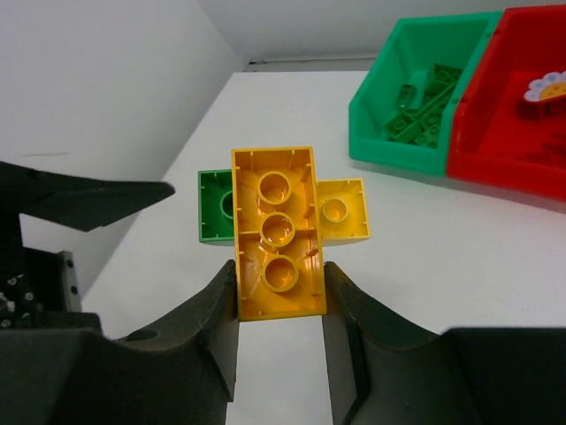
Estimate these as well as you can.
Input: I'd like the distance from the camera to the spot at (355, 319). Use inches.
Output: 3.3 in
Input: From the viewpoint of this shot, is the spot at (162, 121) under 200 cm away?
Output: yep
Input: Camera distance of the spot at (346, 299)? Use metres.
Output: 0.098 m
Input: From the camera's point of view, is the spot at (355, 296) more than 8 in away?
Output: nope
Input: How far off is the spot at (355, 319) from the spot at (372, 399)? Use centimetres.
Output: 2.2 cm
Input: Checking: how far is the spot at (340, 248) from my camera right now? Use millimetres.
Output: 416 mm
